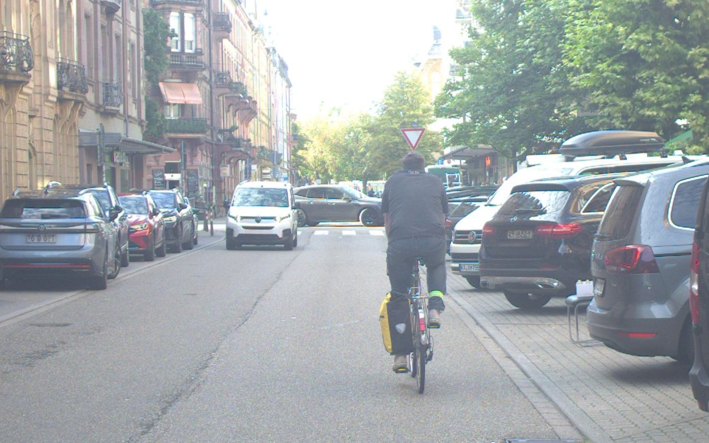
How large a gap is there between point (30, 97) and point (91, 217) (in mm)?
16616

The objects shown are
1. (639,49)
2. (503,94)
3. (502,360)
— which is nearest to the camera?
(502,360)

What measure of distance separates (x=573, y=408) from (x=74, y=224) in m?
14.7

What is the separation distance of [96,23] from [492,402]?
42.1 m

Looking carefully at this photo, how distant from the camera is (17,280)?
23.2m

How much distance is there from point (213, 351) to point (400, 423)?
5.10 meters

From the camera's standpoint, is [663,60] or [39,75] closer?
[39,75]

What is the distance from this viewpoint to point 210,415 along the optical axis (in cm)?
1192

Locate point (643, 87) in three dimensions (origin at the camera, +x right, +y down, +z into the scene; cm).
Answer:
(744, -343, 4464)

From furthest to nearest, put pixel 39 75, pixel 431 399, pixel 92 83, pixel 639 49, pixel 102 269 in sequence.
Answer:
pixel 92 83 → pixel 639 49 → pixel 39 75 → pixel 102 269 → pixel 431 399

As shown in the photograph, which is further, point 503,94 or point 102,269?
point 503,94

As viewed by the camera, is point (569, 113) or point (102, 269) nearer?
point (102, 269)

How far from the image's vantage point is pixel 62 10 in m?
47.1

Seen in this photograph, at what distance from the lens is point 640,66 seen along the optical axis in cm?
4427

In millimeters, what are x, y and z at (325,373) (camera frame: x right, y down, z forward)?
(-249, 1274, 14651)

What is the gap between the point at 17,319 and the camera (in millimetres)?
20289

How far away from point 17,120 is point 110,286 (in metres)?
15.9

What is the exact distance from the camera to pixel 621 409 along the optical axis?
12370mm

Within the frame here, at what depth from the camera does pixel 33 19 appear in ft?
142

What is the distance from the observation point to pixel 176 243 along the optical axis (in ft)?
130

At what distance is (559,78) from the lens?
179 feet

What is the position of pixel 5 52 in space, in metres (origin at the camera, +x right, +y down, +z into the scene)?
(-8.03, -3.87, 40.04)

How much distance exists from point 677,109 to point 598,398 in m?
31.7
